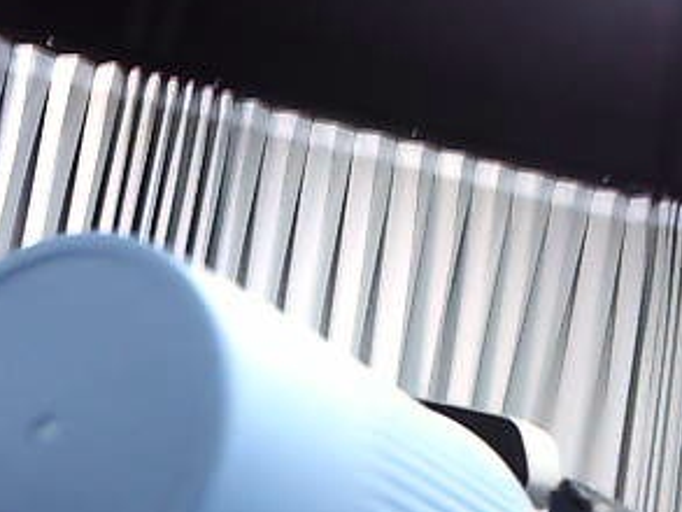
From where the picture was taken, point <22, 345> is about 12.9 cm away.
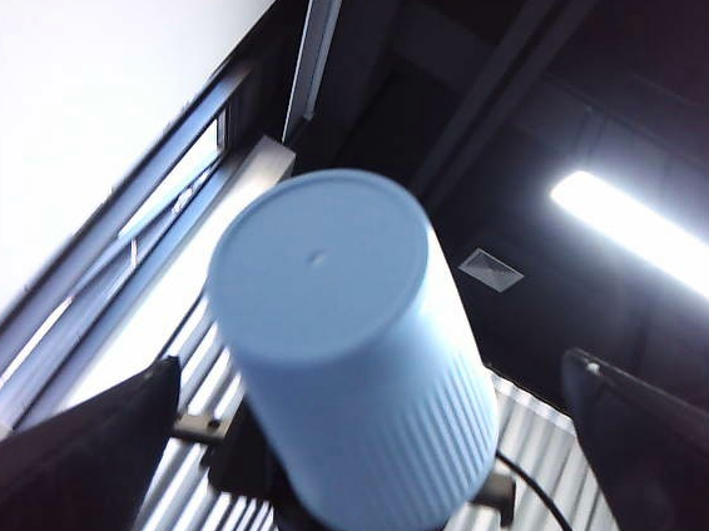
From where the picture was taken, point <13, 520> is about 8.1 cm away.
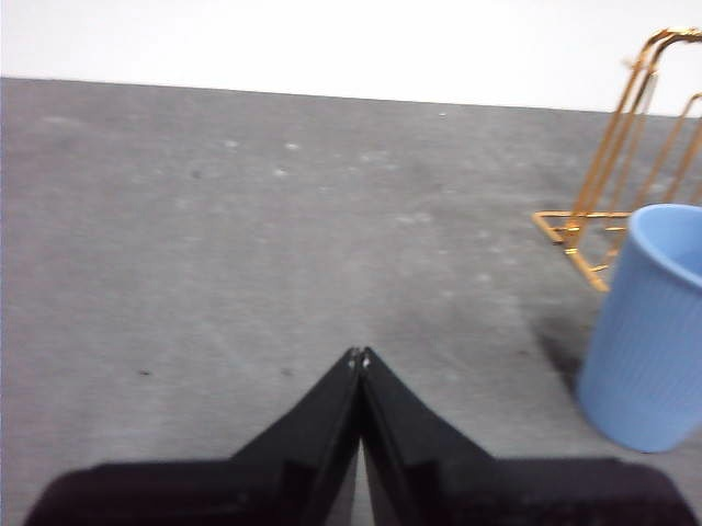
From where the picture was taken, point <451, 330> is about 31.9 cm away.
